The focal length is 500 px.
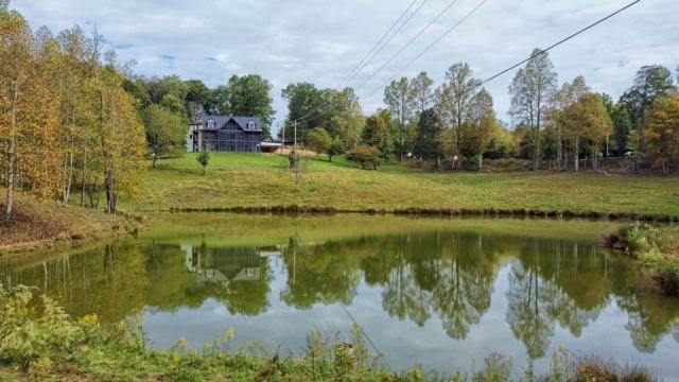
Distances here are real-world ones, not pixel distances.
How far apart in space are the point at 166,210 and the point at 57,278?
28.7m

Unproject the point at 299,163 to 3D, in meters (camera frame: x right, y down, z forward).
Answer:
(-4.39, -2.99, 55.25)

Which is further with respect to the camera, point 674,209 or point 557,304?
point 674,209

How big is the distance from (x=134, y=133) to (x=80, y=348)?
2802 centimetres

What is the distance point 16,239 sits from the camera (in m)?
20.5

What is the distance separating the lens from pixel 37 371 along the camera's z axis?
628 cm

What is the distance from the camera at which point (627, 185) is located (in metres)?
49.9

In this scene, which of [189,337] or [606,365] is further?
[189,337]

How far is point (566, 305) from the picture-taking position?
14.1 m

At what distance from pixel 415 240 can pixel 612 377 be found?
64.7ft

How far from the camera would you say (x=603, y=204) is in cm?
4359

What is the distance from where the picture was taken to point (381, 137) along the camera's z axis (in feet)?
252

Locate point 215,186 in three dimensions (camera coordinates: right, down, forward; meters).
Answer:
(-12.90, -0.50, 52.25)

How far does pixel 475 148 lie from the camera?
6444 cm

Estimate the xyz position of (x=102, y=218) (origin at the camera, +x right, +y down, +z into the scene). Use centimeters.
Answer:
(-1323, 151, 2794)

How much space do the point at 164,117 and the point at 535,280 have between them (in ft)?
179

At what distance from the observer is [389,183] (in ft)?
180

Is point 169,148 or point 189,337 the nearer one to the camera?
point 189,337

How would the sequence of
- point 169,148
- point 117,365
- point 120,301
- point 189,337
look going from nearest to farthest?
point 117,365 → point 189,337 → point 120,301 → point 169,148

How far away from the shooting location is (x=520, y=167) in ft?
216

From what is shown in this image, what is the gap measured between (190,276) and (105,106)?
62.9 feet

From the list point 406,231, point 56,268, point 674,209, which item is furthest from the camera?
point 674,209

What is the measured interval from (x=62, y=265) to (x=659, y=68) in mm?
69245
